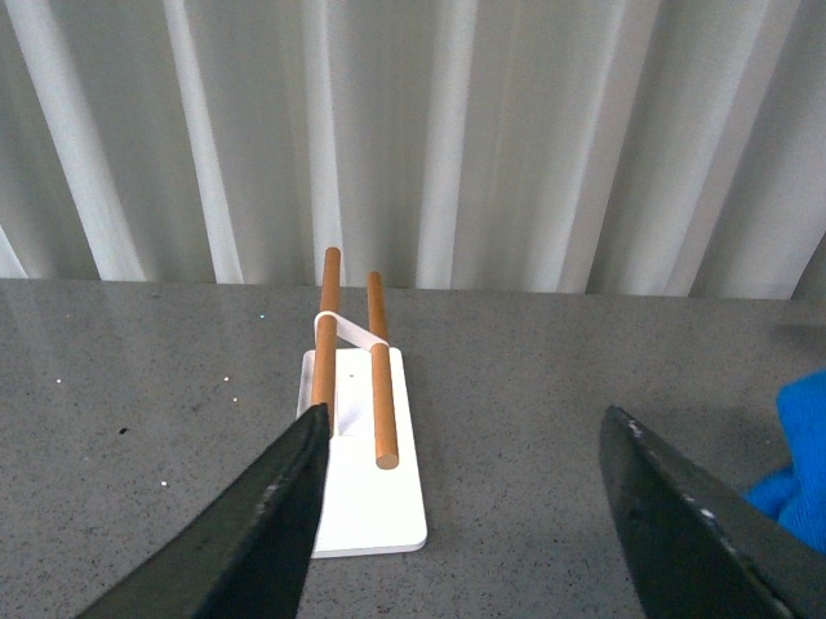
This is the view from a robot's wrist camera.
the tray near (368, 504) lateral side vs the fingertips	Left.
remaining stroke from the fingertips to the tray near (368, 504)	21 cm.
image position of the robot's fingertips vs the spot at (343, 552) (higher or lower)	Higher.
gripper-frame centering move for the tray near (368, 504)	Left: 4 cm, then down: 27 cm.
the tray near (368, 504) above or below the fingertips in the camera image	Below.
